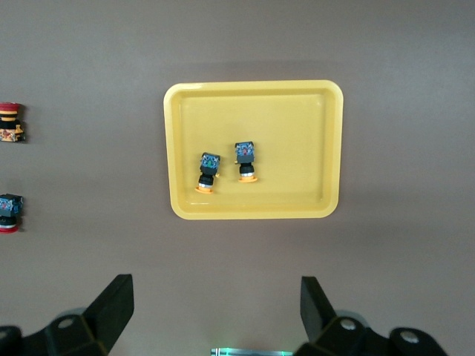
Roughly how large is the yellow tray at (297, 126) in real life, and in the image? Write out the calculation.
True span: about 33.4 cm
Opposite edges: (167, 151), (340, 148)
Apparent span = sqrt((340 - 167)^2 + (151 - 148)^2) = 173 px
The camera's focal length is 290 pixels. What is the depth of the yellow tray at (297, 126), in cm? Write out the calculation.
Distance from the camera = focal length * true span / apparent span = 290 * 33.4 / 173 = 56.0 cm
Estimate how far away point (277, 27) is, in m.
0.53
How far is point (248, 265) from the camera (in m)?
0.63
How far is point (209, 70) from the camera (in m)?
0.55
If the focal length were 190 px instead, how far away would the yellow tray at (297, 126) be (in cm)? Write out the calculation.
Distance from the camera = focal length * true span / apparent span = 190 * 33.4 / 173 = 36.7 cm
